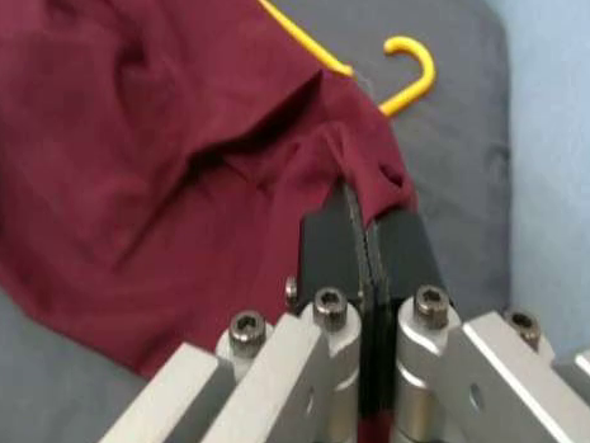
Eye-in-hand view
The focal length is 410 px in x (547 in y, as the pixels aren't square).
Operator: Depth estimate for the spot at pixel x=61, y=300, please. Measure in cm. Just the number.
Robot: 28.7
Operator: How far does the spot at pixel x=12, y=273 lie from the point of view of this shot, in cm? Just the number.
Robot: 29.5
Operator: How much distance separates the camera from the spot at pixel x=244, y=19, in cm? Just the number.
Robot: 28.8
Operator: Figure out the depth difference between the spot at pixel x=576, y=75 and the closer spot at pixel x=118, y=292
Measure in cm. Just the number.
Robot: 5.2
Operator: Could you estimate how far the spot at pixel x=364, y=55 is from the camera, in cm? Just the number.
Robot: 45.0
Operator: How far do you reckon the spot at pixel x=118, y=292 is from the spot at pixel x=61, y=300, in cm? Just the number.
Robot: 4.2
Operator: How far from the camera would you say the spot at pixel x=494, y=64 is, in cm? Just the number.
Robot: 48.7
